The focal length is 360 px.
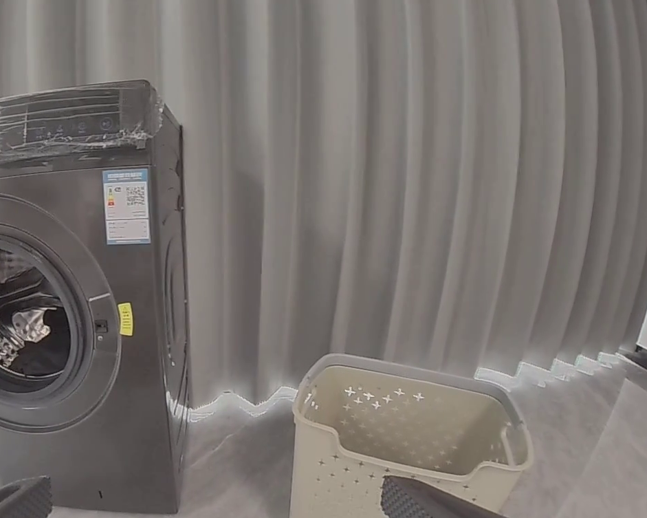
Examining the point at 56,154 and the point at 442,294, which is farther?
the point at 442,294

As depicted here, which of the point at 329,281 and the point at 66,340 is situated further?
the point at 329,281

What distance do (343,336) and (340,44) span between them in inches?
32.48

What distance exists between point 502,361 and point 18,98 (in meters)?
1.634

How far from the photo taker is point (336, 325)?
108.2 cm

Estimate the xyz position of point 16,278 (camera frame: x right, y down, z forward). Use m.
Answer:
(-0.734, 0.029, 0.659)

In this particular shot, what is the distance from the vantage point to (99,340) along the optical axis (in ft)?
1.598

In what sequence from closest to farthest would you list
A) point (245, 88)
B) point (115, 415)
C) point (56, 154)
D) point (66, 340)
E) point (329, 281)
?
point (56, 154) → point (115, 415) → point (66, 340) → point (245, 88) → point (329, 281)

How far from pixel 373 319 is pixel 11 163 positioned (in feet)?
3.330

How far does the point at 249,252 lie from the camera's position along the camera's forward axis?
0.983 m

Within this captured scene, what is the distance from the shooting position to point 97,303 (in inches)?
18.72

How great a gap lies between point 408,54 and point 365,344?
33.92 inches

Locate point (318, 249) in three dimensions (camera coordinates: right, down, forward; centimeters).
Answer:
(-1.3, -2.8, 105.5)

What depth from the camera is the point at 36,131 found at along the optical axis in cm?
39.2

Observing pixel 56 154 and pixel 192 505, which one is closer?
pixel 56 154

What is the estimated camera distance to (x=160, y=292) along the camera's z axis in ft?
1.663

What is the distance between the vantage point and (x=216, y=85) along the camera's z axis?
2.872 ft

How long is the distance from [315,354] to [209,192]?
58.8 centimetres

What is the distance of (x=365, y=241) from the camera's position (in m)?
1.081

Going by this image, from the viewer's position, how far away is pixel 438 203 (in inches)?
44.44

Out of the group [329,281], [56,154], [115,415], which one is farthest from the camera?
[329,281]

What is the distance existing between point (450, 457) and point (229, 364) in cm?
68.1

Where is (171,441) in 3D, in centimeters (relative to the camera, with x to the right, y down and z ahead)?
(-26.6, 33.8, 56.3)
